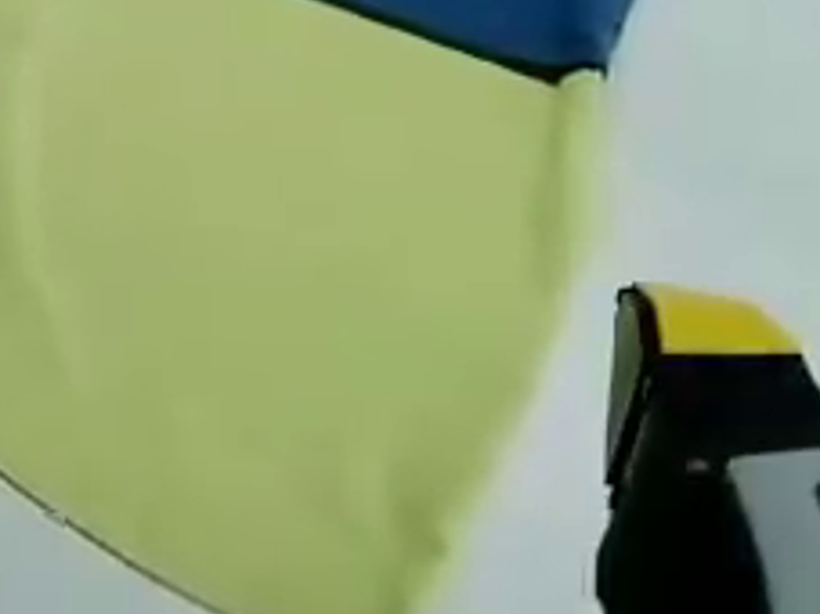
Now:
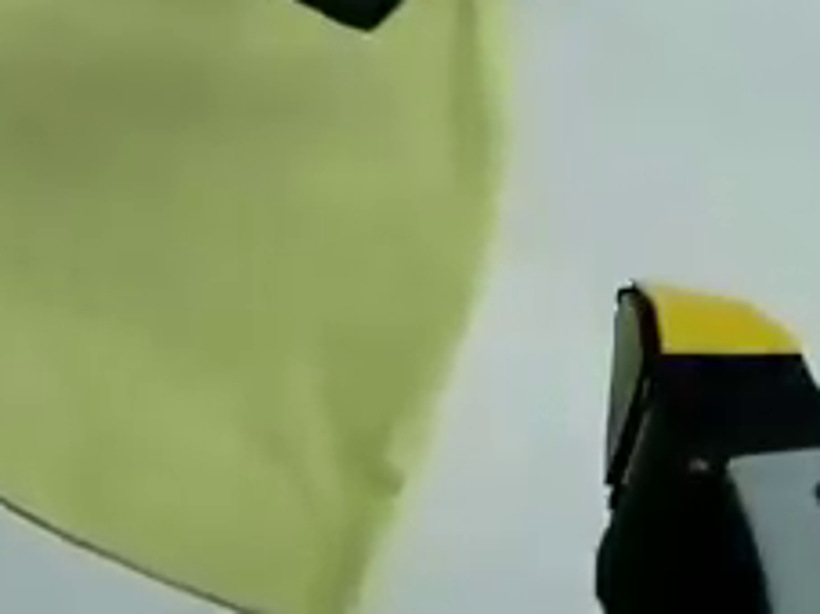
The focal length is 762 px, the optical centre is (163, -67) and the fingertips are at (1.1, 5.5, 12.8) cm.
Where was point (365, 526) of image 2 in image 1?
[410, 586]
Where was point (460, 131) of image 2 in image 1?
[539, 235]
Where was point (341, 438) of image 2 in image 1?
[393, 504]
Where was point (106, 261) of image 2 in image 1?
[189, 306]
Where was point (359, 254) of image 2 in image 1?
[431, 335]
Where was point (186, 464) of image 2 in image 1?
[249, 509]
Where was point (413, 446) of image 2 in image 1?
[461, 519]
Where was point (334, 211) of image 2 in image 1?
[412, 290]
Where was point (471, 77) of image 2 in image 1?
[555, 186]
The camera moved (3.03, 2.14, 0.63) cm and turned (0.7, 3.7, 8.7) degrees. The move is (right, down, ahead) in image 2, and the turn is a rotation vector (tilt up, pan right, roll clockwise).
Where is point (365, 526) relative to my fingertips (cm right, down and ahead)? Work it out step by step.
Same point in image 1: (410, 586)
Lens distortion: too large to triangulate
Depth by eye ≈ 13.7 cm
Right of the camera ≈ 4.8 cm
Down from the camera ≈ 14.2 cm
From the fingertips = (right, down, depth) - fingertips = (4.8, 14.2, 13.7) - (1.1, 5.5, 12.8) = (3.7, 8.7, 0.9) cm
Between the fingers? no
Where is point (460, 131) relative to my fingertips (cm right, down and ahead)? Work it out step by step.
Same point in image 1: (539, 235)
Lens distortion: too large to triangulate
Depth by eye ≈ 22.8 cm
Right of the camera ≈ 9.6 cm
Down from the camera ≈ 6.4 cm
From the fingertips = (right, down, depth) - fingertips = (9.6, 6.4, 22.8) - (1.1, 5.5, 12.8) = (8.5, 0.9, 10.0) cm
Between the fingers? no
